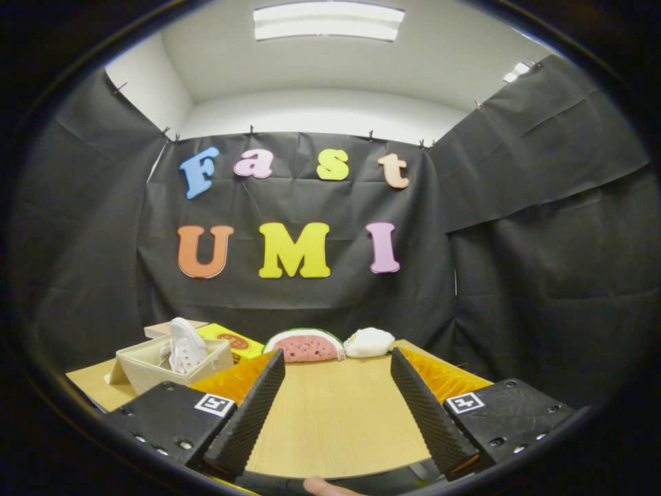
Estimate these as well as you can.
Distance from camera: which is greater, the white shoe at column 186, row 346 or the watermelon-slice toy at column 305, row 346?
the watermelon-slice toy

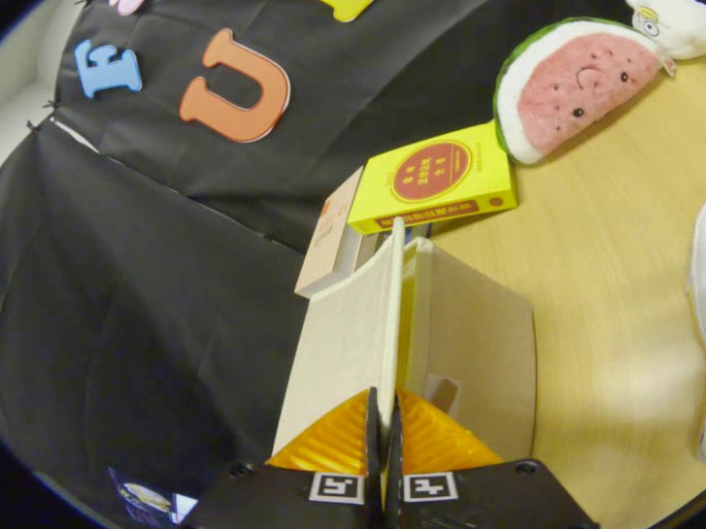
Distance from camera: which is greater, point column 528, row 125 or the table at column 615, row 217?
point column 528, row 125

